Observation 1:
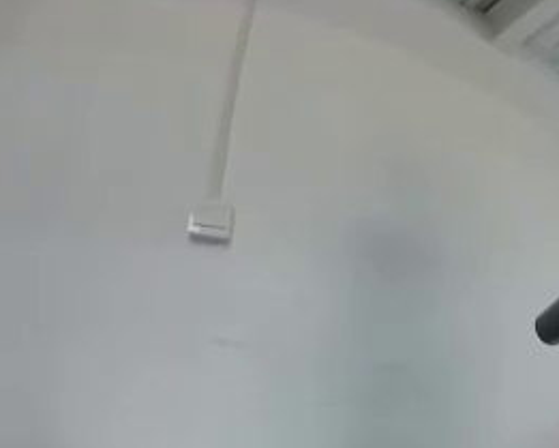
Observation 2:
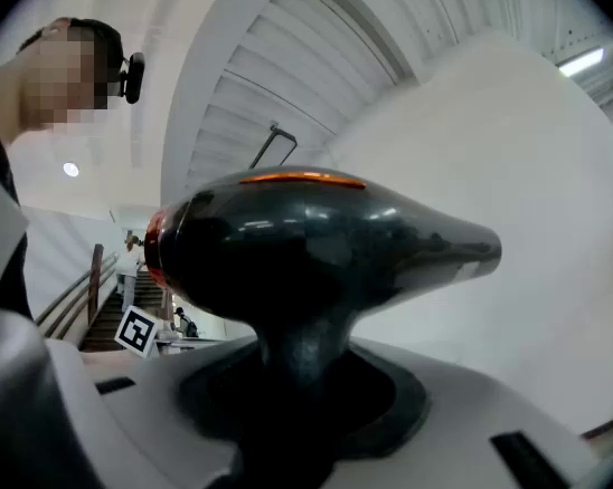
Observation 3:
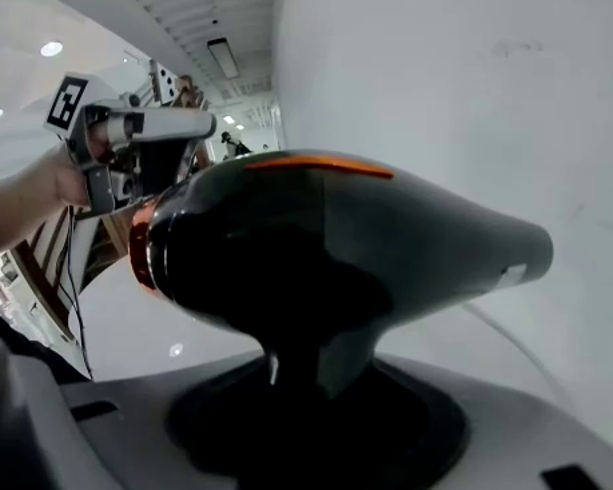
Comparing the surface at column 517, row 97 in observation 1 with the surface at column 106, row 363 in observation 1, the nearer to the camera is the surface at column 106, row 363 in observation 1.
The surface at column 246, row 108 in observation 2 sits 1.097 meters from the camera.
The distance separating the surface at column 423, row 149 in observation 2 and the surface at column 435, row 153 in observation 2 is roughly 0.091 meters.
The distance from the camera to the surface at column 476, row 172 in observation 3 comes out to 0.201 meters.
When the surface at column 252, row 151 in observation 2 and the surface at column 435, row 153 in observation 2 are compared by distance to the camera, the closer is the surface at column 435, row 153 in observation 2.
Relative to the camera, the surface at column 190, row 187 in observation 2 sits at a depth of 1.641 meters.
